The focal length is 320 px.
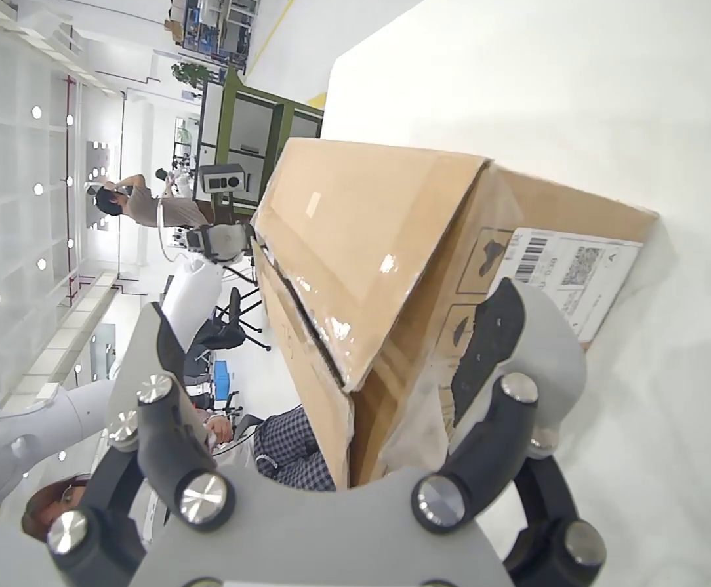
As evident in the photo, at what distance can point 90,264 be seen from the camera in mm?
5181

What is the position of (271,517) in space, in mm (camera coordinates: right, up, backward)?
(-15, -40, -54)

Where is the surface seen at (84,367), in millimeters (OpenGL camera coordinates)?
(-4626, -1270, -4866)

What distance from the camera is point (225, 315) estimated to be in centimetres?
338.6

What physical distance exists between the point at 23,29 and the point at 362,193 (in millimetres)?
6553

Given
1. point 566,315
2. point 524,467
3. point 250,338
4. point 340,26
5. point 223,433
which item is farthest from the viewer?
point 250,338

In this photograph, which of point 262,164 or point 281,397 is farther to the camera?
point 281,397

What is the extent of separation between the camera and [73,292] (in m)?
5.105

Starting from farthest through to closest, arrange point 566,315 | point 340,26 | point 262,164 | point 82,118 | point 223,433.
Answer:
point 82,118
point 340,26
point 262,164
point 223,433
point 566,315

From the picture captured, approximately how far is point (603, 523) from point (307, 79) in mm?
3317

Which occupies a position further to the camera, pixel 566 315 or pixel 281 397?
pixel 281 397

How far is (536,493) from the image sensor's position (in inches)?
3.06

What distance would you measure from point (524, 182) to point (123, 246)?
6.551 metres

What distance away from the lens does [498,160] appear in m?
0.306

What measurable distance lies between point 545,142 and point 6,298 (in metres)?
6.551

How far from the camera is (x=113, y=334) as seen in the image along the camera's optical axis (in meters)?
5.100

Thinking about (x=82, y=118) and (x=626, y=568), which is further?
(x=82, y=118)

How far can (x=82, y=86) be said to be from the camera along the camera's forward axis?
491.1 cm

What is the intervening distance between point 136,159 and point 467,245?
7.101 meters

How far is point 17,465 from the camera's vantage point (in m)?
0.400

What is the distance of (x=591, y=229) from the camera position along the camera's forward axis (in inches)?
6.71

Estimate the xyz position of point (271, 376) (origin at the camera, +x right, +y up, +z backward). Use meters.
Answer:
(-0.851, -0.807, -3.008)

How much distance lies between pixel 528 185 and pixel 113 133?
7.376 m
